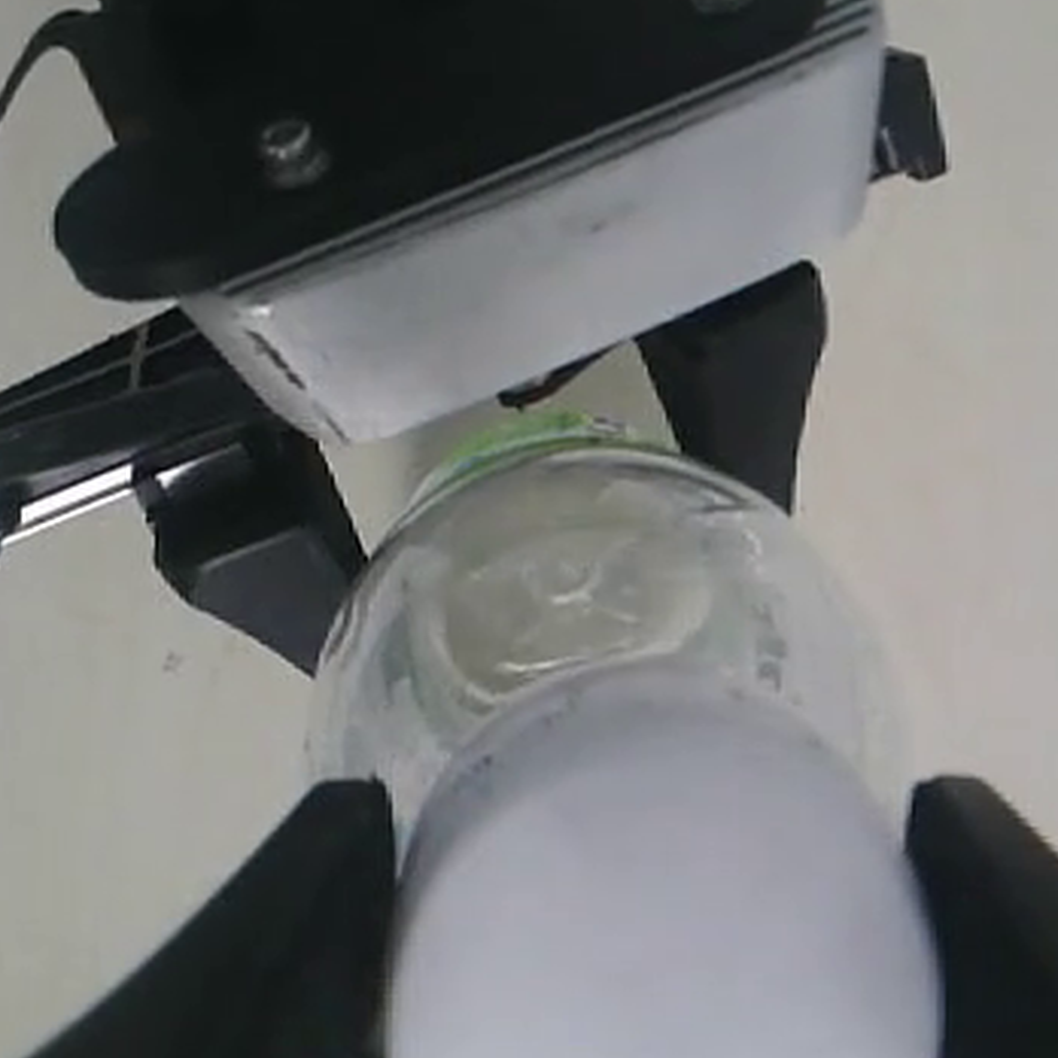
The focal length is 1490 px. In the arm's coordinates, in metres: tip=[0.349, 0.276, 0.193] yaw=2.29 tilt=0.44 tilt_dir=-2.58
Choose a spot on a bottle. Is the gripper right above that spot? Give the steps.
Bottle: pixel (612, 688)
Where the gripper would land: (654, 908)
Gap right in the image: about -0.005 m
Gap up in the image: about 0.019 m
Image right, in the arm's axes = (cos(yaw), sin(yaw)) = (cos(2.29), sin(2.29)) = (-0.659, 0.752)
Image up, in the arm's axes = (-sin(yaw), cos(yaw)) = (-0.752, -0.659)
Move = gap right * image right + gap up * image up = -0.005 * (-0.659, 0.752) + 0.019 * (-0.752, -0.659) = (-0.011, -0.016) m
Goal = tip + move = (0.349, 0.276) + (-0.011, -0.016) = (0.338, 0.260) m
Distance to move = sqrt((-0.011)^2 + (-0.016)^2) = 0.019 m
Lined up (within 0.02 m)? 0.019 < 0.02, so yes
